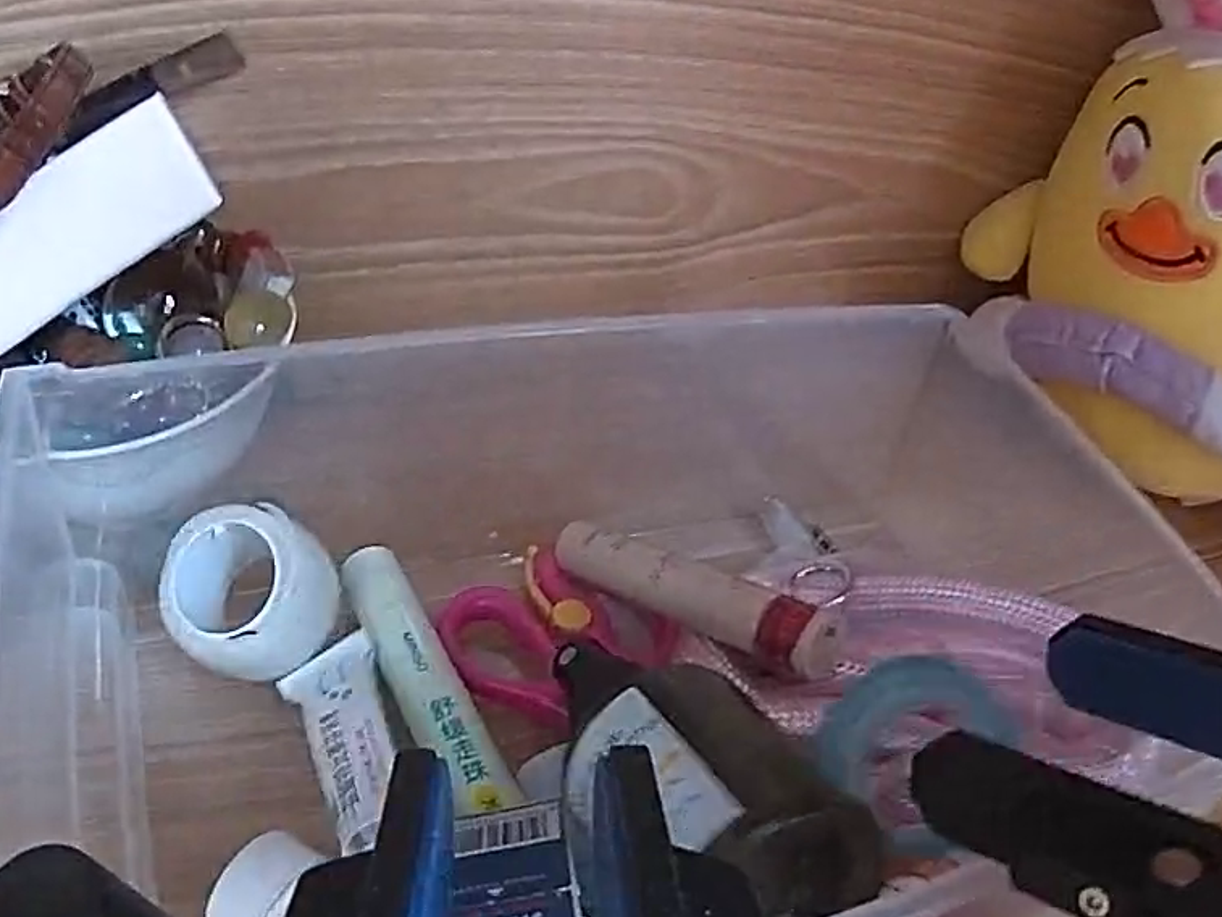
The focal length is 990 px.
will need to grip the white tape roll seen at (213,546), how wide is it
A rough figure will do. Roughly 4 cm.
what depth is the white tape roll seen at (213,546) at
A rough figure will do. Roughly 22 cm.
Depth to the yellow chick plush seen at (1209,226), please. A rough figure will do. Roughly 26 cm.
